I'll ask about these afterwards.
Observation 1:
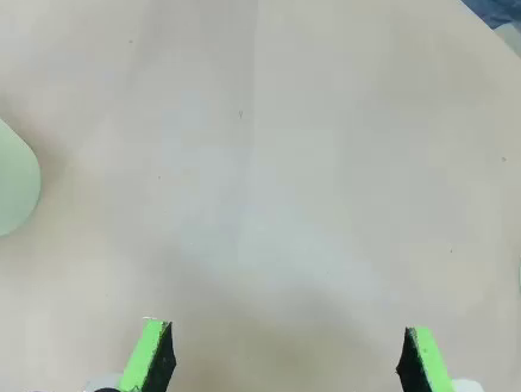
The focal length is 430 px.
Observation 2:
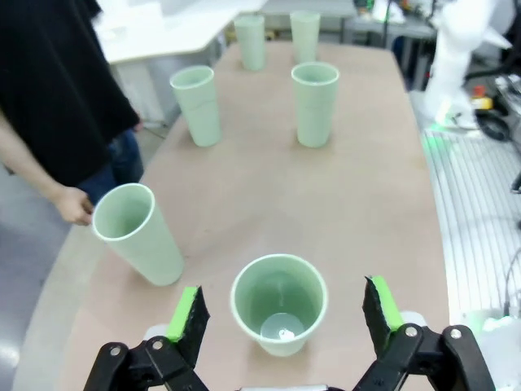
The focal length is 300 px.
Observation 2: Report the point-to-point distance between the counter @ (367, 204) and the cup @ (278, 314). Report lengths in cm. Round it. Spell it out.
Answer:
twenty-six centimetres
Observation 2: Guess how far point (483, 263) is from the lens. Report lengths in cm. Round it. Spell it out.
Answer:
fifty-five centimetres
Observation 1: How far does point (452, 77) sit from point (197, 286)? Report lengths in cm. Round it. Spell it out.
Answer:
twenty-four centimetres
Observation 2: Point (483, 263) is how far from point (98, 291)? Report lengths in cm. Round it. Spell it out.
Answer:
eighty-one centimetres
